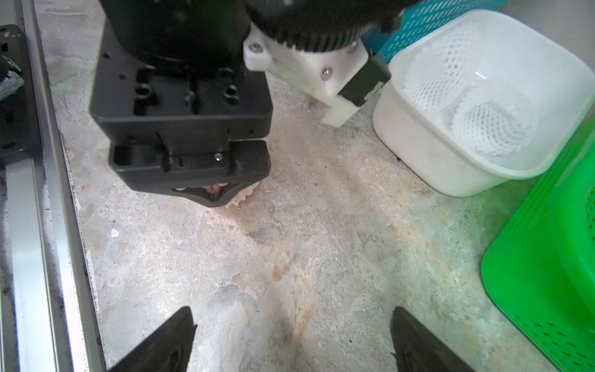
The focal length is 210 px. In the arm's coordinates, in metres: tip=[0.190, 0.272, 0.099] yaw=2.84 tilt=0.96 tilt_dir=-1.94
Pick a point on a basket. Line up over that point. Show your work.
Basket: pixel (530, 266)
Spot straight below the gripper: (278, 317)
Offset right in the image ~ 0.175 m
Offset up in the image ~ 0.033 m
Image right, in the arm's axes = (cos(yaw), sin(yaw)) = (cos(2.84), sin(2.84)) = (-0.955, 0.297)
Image up, in the arm's axes = (-sin(yaw), cos(yaw)) = (-0.297, -0.955)
Move = offset right * image right + offset up * image up = 0.175 * (-0.955, 0.297) + 0.033 * (-0.297, -0.955) = (-0.177, 0.020) m
Goal = tip + move = (0.190, 0.272) + (-0.177, 0.020) = (0.013, 0.292) m
Length of the move = sqrt((-0.177)**2 + 0.020**2) = 0.178 m
Lined up to begin with (within 0.02 m)? 0.178 >= 0.02, so no
